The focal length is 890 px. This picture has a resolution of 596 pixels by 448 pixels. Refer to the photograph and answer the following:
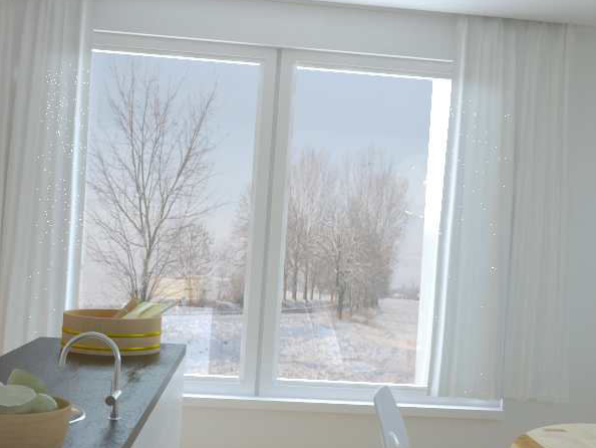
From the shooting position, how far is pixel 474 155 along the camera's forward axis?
189 inches

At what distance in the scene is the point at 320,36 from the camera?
16.0 ft

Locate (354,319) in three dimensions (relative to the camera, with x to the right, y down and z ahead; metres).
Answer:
(0.32, 0.54, 4.95)

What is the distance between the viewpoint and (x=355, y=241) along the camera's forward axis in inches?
195

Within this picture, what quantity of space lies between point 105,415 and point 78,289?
2.53 m

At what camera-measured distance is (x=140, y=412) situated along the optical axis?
2.38 metres

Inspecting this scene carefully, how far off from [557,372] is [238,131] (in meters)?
2.21

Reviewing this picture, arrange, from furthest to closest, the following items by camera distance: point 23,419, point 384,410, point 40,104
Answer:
point 40,104 > point 384,410 > point 23,419

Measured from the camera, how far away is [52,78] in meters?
4.72

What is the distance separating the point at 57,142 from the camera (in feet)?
15.5

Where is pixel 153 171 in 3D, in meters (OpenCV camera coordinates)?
(-0.79, -0.29, 4.91)

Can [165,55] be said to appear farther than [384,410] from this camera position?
Yes

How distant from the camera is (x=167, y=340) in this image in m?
4.91

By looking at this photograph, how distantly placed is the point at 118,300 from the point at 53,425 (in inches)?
129

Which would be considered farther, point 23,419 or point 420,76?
point 420,76

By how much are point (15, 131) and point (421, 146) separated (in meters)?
2.18

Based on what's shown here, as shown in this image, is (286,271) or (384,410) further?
(286,271)

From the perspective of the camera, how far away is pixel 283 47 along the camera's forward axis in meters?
4.90

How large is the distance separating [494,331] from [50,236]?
7.87 feet

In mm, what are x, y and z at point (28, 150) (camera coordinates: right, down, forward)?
(-1394, -383, 4701)

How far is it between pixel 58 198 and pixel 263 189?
108 centimetres

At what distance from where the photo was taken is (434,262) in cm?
498

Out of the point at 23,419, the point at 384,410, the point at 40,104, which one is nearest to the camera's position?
the point at 23,419
